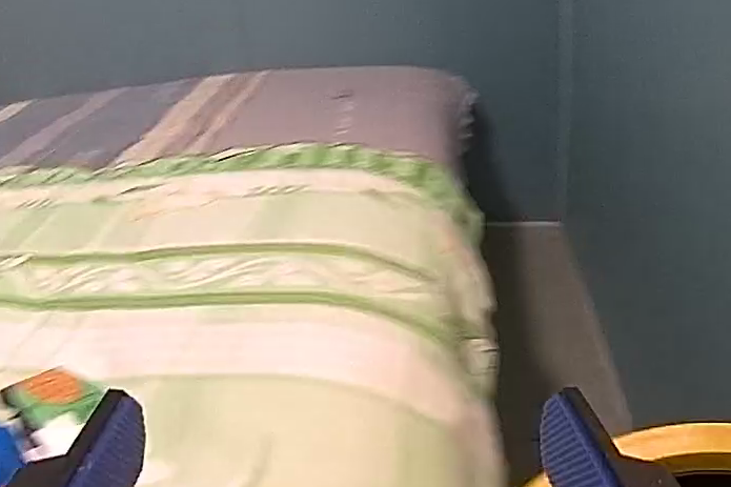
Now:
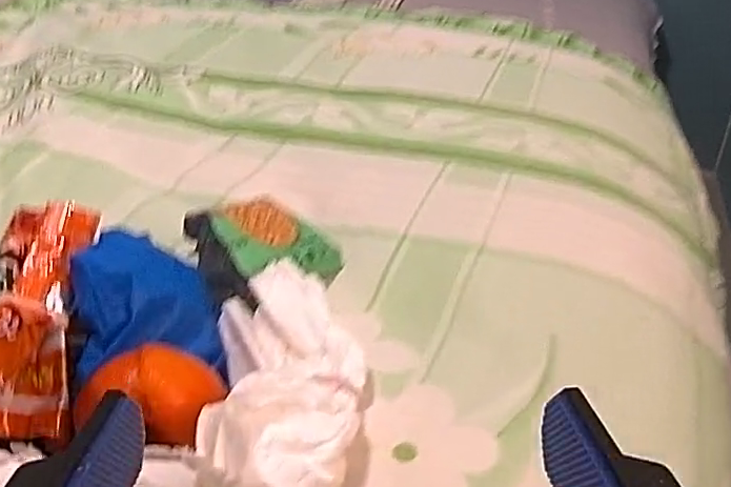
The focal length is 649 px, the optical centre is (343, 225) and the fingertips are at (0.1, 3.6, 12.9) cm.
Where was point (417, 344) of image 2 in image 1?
[168, 458]
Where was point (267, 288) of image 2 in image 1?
[50, 437]
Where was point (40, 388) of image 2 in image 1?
out of view
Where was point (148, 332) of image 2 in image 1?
out of view
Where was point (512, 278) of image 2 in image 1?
[245, 395]
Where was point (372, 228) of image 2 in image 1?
[146, 374]
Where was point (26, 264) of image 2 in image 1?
out of view
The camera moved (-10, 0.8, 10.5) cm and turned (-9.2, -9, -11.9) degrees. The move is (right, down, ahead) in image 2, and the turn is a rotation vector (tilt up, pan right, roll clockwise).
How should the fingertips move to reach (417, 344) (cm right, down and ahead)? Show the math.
In image 1: (168, 458)
Lens distortion: too large to triangulate
Estimated depth ≈ 29.2 cm
Right of the camera = (x − centre x) × depth / focal length = (417 − 343) × 29.2 / 649 = 3.3 cm
Down from the camera = (y − centre y) × depth / focal length = (344 − 225) × 29.2 / 649 = 5.4 cm
From the fingertips = (right, down, depth) − fingertips = (3.3, 5.4, 29.2) − (0.1, 3.6, 12.9) = (3.2, 1.8, 16.3) cm
Between the fingers? no
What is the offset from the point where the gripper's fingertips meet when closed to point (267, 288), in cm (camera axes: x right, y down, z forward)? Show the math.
In image 1: (50, 437)
Lens distortion: too large to triangulate
Estimated depth ≈ 26.9 cm
Right of the camera = (x − centre x) × depth / focal length = (267 − 343) × 26.9 / 649 = -3.2 cm
Down from the camera = (y − centre y) × depth / focal length = (288 − 225) × 26.9 / 649 = 2.6 cm
From the fingertips = (right, down, depth) − fingertips = (-3.2, 2.6, 26.9) − (0.1, 3.6, 12.9) = (-3.3, -1.0, 14.0) cm
Between the fingers? no
